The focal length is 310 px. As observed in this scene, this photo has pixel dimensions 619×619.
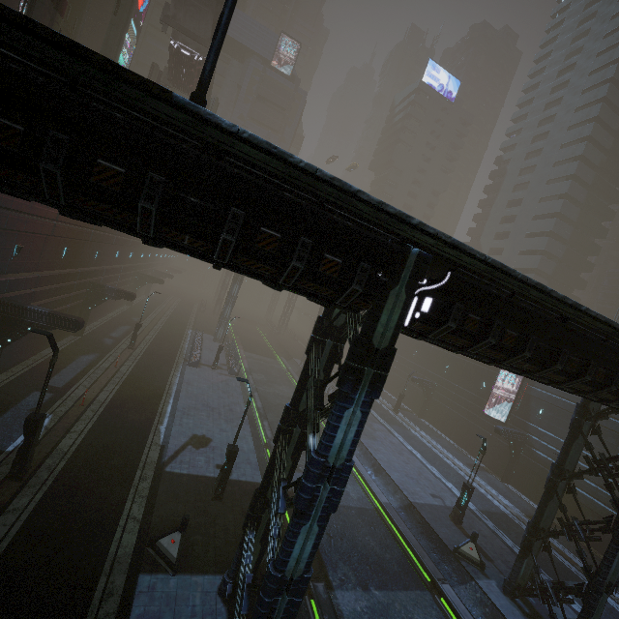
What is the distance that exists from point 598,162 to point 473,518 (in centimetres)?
5660

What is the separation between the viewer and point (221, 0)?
30859mm

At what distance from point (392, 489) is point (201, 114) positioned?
23637mm

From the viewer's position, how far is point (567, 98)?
169 feet

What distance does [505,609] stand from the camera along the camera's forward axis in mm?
13742

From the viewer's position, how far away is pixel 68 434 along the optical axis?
1480 cm

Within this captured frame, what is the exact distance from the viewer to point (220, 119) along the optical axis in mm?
4301

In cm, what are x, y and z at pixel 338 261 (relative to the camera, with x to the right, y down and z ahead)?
(57, -96, 621)

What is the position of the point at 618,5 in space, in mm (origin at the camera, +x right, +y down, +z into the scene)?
(48362, -47605, 48438)

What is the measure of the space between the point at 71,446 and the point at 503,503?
2916 cm

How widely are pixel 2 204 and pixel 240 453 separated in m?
16.5

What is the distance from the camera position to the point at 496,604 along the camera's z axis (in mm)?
13836

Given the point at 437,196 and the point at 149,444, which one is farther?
the point at 437,196

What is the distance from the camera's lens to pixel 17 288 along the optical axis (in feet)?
53.3

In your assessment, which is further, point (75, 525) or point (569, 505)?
point (569, 505)

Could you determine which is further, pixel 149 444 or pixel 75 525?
pixel 149 444

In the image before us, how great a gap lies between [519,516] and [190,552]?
23.9 meters

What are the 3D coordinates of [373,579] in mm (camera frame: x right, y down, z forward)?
(2950, 12399, 14195)

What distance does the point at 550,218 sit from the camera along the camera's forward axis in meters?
48.2

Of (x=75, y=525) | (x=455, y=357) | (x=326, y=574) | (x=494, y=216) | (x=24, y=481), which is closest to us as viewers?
(x=75, y=525)

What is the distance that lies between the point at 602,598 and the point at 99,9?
6262 cm

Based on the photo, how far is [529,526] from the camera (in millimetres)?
14477

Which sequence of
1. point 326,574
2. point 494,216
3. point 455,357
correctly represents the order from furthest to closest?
point 494,216
point 455,357
point 326,574
